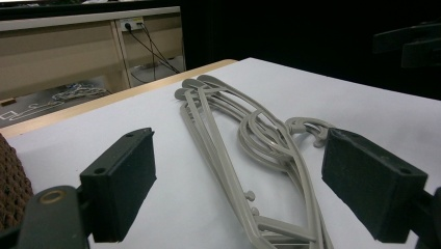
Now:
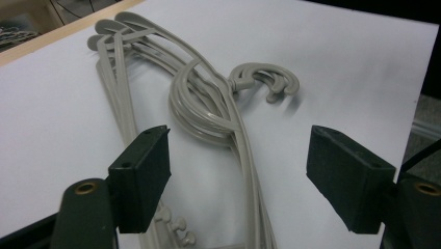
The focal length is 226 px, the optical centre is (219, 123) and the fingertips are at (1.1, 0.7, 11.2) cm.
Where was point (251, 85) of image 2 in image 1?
[303, 130]
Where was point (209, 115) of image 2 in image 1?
[272, 143]
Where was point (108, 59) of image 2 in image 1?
[194, 104]
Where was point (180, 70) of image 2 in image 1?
[246, 116]
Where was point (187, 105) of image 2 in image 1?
[253, 137]
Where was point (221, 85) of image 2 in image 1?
[280, 127]
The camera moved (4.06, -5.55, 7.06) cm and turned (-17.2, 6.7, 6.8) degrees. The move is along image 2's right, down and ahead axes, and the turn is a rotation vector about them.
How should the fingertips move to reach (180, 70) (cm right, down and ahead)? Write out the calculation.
Match in image 1: (246, 116)
Lens distortion: small
With the camera's turn undone = (246, 116) rotated by (17.2, -6.7, -6.8) degrees = (215, 44)
Shift in x = 215 - 180 = 35 px
Pixels from centre = 215 - 219 = -4 px
Depth = (focal length * move right - pixels from centre * move ahead) / shift = (226 * 4.06 - (-4) * 7.06) / 35 = (917.56 - (-28.24)) / 35 = 945.8 / 35 = 27.0 cm
Right of the camera: about -4.7 cm
Down from the camera: about -6.5 cm
From the fingertips = (right, down, depth) - fingertips = (-4.7, -6.5, 27.0) - (1.1, 0.7, 11.2) = (-5.8, -7.2, 15.8) cm
Would closing now pinch that exact spot? no
